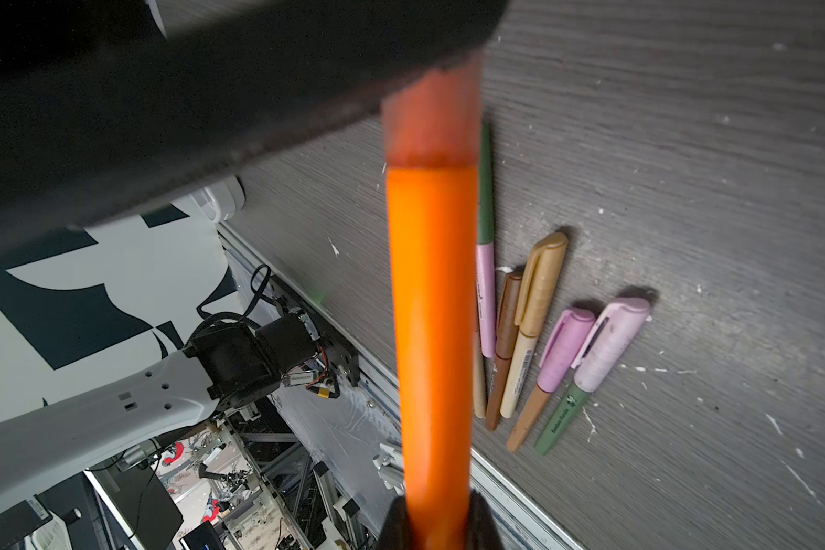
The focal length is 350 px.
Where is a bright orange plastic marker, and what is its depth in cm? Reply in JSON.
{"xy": [447, 167], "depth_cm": 5.1}
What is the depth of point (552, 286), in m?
0.183
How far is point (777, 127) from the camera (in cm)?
11.1
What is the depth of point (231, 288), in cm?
71.6
